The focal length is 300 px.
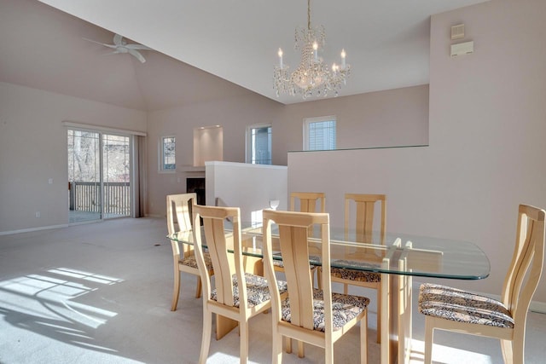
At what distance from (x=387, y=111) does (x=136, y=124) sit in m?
6.21

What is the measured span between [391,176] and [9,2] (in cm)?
595

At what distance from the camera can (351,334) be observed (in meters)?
2.11

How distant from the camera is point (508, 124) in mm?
2564

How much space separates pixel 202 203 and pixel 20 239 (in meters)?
3.29

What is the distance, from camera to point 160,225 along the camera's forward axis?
21.8 ft

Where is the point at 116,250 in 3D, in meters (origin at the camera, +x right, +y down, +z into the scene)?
(-2.32, 1.01, 4.45)

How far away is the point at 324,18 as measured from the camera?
2.85m

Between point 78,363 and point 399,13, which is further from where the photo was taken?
point 399,13

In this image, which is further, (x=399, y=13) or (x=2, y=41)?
(x=2, y=41)

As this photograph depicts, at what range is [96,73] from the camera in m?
6.33

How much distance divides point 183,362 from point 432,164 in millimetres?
2616

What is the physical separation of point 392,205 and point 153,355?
2.44 metres

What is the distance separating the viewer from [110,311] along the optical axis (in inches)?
96.3

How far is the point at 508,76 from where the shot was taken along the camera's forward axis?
255 cm

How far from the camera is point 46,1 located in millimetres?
2551

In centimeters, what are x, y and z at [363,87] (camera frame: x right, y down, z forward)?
(149, -157, 497)

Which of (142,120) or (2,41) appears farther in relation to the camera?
(142,120)

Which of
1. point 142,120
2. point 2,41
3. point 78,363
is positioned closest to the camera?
point 78,363

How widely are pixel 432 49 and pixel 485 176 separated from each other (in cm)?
126

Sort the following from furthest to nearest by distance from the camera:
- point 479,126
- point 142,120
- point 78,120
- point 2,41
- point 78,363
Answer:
point 142,120, point 78,120, point 2,41, point 479,126, point 78,363

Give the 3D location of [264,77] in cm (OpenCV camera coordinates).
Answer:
(-12, -154, 441)

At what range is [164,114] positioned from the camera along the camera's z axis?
7863 mm
